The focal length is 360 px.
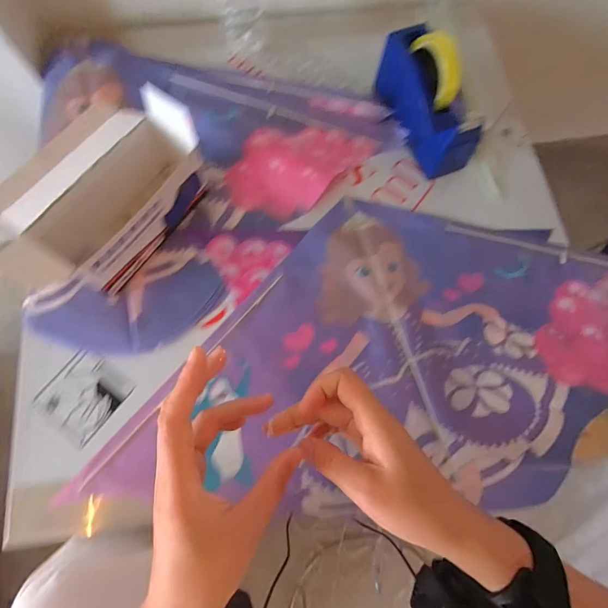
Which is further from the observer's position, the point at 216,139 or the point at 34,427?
the point at 216,139

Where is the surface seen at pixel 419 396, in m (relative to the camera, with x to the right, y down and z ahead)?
(0.150, 0.121, 0.466)

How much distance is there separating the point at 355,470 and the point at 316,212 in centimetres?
39.8

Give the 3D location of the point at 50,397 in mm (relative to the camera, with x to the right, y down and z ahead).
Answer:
(-327, 121, 461)

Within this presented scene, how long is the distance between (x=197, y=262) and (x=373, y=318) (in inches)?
10.42

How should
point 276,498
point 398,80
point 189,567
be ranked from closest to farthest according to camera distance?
point 189,567
point 276,498
point 398,80

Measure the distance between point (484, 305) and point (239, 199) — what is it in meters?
0.391

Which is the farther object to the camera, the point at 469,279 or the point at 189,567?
the point at 469,279

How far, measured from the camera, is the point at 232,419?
0.256 m

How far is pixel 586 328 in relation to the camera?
0.501 metres

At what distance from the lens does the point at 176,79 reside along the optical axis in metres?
0.593

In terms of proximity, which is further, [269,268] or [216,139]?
[216,139]

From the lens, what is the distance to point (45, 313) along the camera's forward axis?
485 millimetres

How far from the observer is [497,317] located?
1.642ft

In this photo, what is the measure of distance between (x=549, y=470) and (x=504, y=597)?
0.291 m

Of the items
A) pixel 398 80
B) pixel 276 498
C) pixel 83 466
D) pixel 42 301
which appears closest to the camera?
pixel 276 498

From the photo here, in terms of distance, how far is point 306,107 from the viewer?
58.8 centimetres

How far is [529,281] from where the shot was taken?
51.7 cm

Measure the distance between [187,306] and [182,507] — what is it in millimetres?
332

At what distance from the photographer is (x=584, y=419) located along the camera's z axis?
0.457 m

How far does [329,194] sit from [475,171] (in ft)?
0.791

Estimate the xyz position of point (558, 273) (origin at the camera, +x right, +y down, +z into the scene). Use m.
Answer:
(0.375, -0.045, 0.525)

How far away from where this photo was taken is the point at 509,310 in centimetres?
50.8
